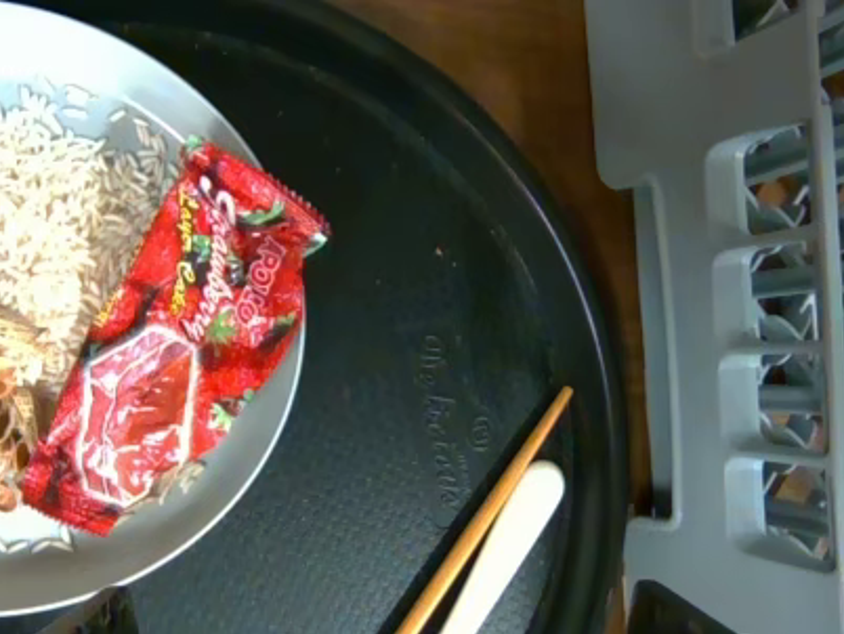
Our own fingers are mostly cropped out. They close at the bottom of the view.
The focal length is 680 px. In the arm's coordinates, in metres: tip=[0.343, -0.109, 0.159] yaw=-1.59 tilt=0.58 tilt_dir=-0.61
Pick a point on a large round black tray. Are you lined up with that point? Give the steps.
Large round black tray: at (408, 252)
Where the gripper would land: (235, 483)
Error right in the image ~ 0.069 m
Error up in the image ~ 0.088 m
Image right, in the arm's axes = (cos(yaw), sin(yaw)) = (cos(-1.59), sin(-1.59)) = (-0.019, -1.000)
Image up, in the arm's axes = (-sin(yaw), cos(yaw)) = (1.000, -0.019)
Move = error right * image right + error up * image up = 0.069 * (-0.019, -1.000) + 0.088 * (1.000, -0.019) = (0.087, -0.071) m
Goal = tip + move = (0.343, -0.109) + (0.087, -0.071) = (0.430, -0.180) m
Length of the move = sqrt(0.087**2 + (-0.071)**2) = 0.112 m
Lined up (within 0.02 m)? 0.112 >= 0.02, so no
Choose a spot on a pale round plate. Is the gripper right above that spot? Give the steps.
Pale round plate: at (137, 538)
Where the gripper would land: (235, 483)
Error right in the image ~ -0.031 m
Error up in the image ~ -0.019 m
Image right, in the arm's axes = (cos(yaw), sin(yaw)) = (cos(-1.59), sin(-1.59)) = (-0.019, -1.000)
Image up, in the arm's axes = (-sin(yaw), cos(yaw)) = (1.000, -0.019)
Move = error right * image right + error up * image up = -0.031 * (-0.019, -1.000) + (-0.019) * (1.000, -0.019) = (-0.018, 0.031) m
Goal = tip + move = (0.343, -0.109) + (-0.018, 0.031) = (0.325, -0.078) m
Length of the move = sqrt((-0.018)**2 + 0.031**2) = 0.036 m
Lined up (within 0.02 m)? 0.036 >= 0.02, so no
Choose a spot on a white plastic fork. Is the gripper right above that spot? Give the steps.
White plastic fork: at (492, 565)
Where the gripper would land: (235, 483)
Error right in the image ~ 0.108 m
Error up in the image ~ -0.040 m
Image right, in the arm's axes = (cos(yaw), sin(yaw)) = (cos(-1.59), sin(-1.59)) = (-0.019, -1.000)
Image up, in the arm's axes = (-sin(yaw), cos(yaw)) = (1.000, -0.019)
Move = error right * image right + error up * image up = 0.108 * (-0.019, -1.000) + (-0.040) * (1.000, -0.019) = (-0.042, -0.107) m
Goal = tip + move = (0.343, -0.109) + (-0.042, -0.107) = (0.301, -0.216) m
Length of the move = sqrt((-0.042)**2 + (-0.107)**2) = 0.115 m
Lined up (within 0.02 m)? 0.115 >= 0.02, so no
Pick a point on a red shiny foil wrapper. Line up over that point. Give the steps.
Red shiny foil wrapper: at (166, 347)
Where the gripper would land: (235, 483)
Error right in the image ~ -0.023 m
Error up in the image ~ 0.046 m
Image right, in the arm's axes = (cos(yaw), sin(yaw)) = (cos(-1.59), sin(-1.59)) = (-0.019, -1.000)
Image up, in the arm's axes = (-sin(yaw), cos(yaw)) = (1.000, -0.019)
Move = error right * image right + error up * image up = -0.023 * (-0.019, -1.000) + 0.046 * (1.000, -0.019) = (0.046, 0.022) m
Goal = tip + move = (0.343, -0.109) + (0.046, 0.022) = (0.389, -0.087) m
Length of the move = sqrt(0.046**2 + 0.022**2) = 0.051 m
Lined up before the move (within 0.02 m)? 0.051 >= 0.02, so no
